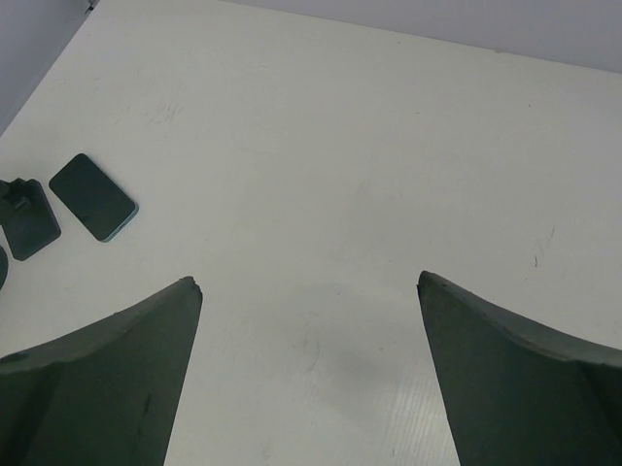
The camera sees the spot at x=133, y=200 at a depth of 53 centimetres.
The spot at x=167, y=149 appears at a camera distance of 55 centimetres.
Out of the spot at x=338, y=451 and the spot at x=370, y=223, closest to the camera is the spot at x=338, y=451.
Seen from the camera, the spot at x=261, y=329 lies at a depth of 44 centimetres.
Checking the spot at x=290, y=84 against the spot at x=296, y=277, the farther from the camera turns out to be the spot at x=290, y=84.
A string stretched from the spot at x=296, y=277 to the spot at x=290, y=84 would measure 29 centimetres.
